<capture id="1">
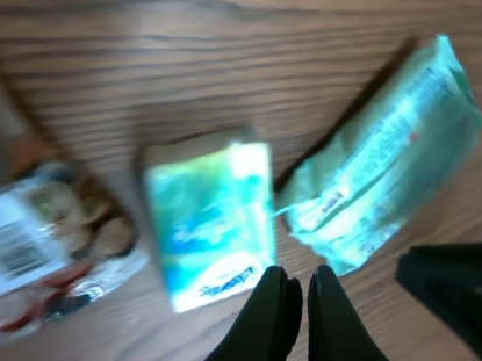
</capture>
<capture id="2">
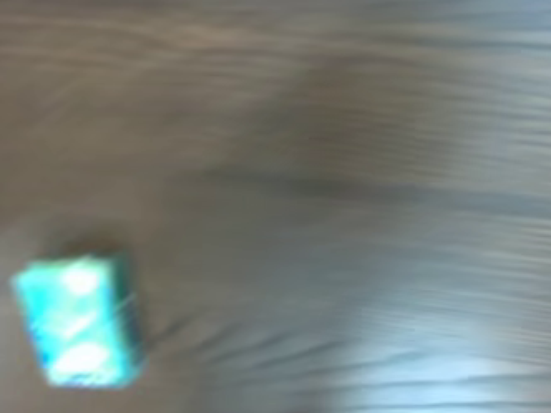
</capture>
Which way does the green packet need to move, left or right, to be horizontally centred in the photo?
Right.

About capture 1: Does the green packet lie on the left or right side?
Right.

